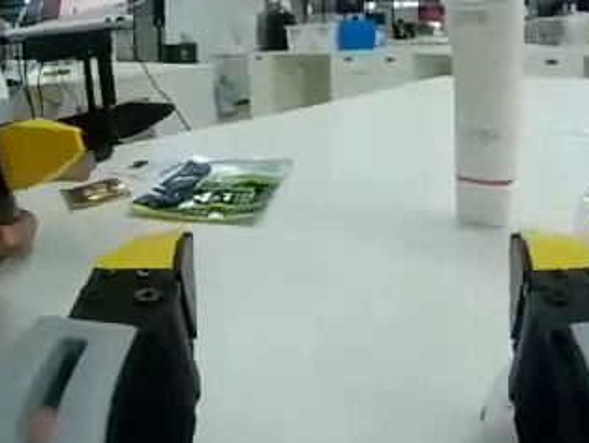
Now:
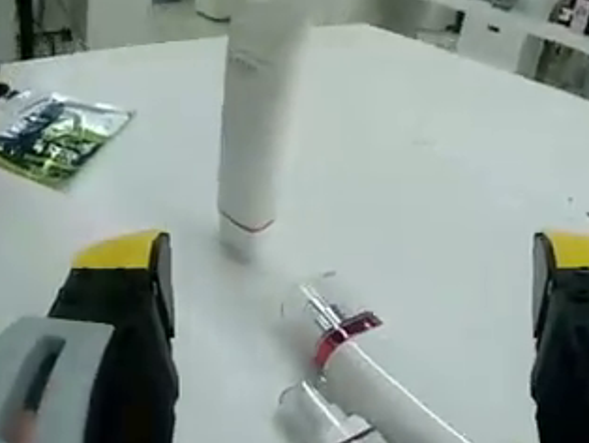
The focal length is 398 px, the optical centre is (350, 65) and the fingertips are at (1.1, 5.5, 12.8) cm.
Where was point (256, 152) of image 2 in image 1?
[501, 100]
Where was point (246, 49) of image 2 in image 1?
[467, 1]
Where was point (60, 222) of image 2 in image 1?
[268, 250]
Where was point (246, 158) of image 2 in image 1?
[489, 108]
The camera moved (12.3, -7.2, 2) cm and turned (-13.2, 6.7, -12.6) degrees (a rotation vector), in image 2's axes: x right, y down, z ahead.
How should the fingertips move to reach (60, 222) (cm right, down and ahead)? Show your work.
Same point in image 1: (268, 250)
Lens distortion: too large to triangulate
Depth ≈ 22.6 cm
Right of the camera ≈ -22.2 cm
Down from the camera ≈ 12.0 cm
Offset = (right, down, depth) − fingertips = (-22.2, 12.0, 22.6) − (1.1, 5.5, 12.8) = (-23.3, 6.5, 9.8) cm
Between the fingers? no
